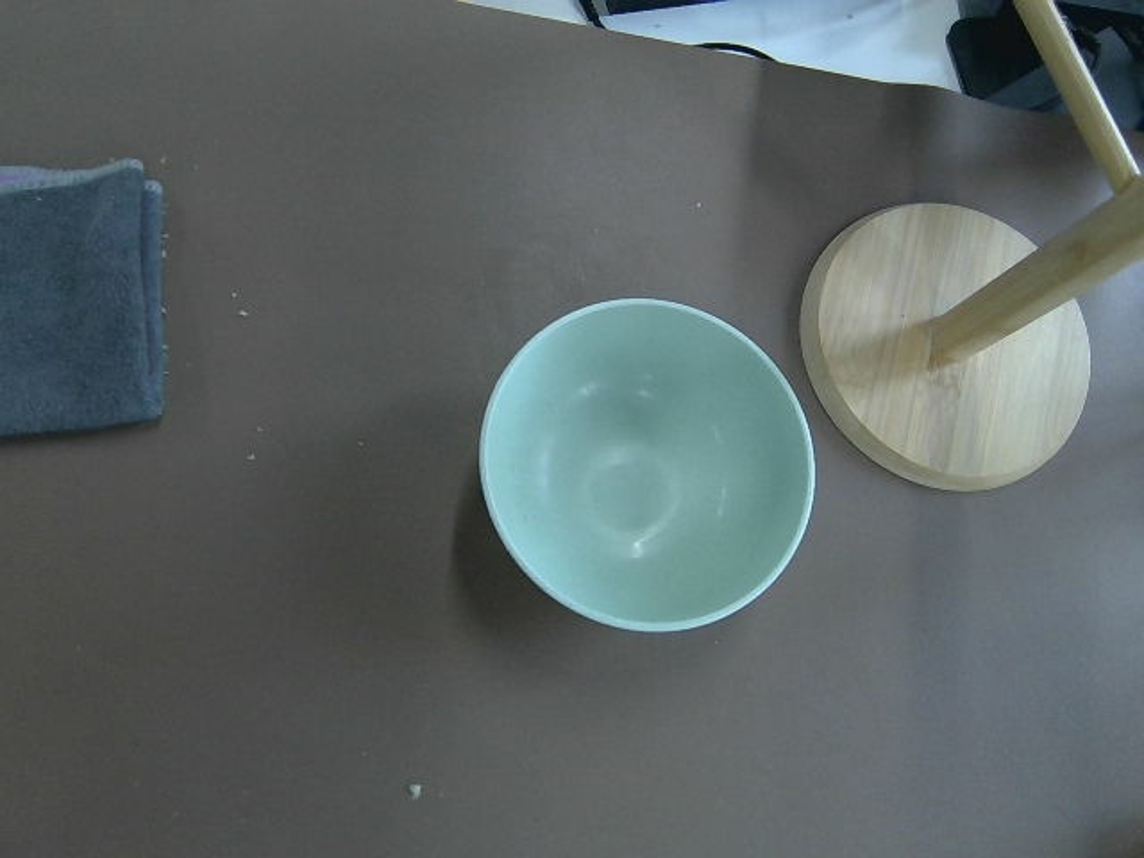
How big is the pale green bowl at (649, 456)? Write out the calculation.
True size ≈ 13.3 cm
Opposite edges: (481, 464), (812, 464)
Apparent size = 812 - 481 = 331 px
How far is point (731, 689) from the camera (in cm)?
36.3
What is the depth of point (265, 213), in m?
0.393
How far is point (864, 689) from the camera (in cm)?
37.0
